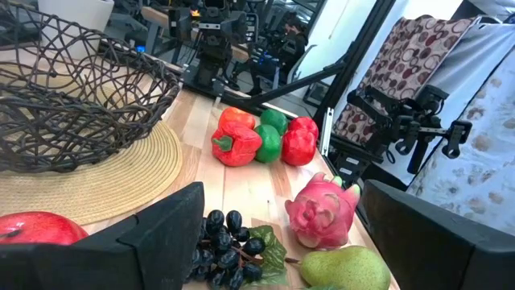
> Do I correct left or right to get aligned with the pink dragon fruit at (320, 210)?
Right
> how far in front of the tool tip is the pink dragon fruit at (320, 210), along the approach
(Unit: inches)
7.2 in
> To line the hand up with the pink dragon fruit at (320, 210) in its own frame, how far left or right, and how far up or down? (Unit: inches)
Right by 2.6 in and down by 5.1 in
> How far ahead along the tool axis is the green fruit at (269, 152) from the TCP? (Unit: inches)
14.9 in
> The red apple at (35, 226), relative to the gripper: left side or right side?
Left
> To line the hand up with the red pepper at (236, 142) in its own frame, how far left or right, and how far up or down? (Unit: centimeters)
Left by 5.1 cm and down by 8.9 cm
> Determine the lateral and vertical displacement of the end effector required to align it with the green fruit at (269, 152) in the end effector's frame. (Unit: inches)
Right by 0.2 in and down by 5.0 in
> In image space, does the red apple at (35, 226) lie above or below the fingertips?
Below
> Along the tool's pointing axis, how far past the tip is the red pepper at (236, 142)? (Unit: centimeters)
33.2 cm
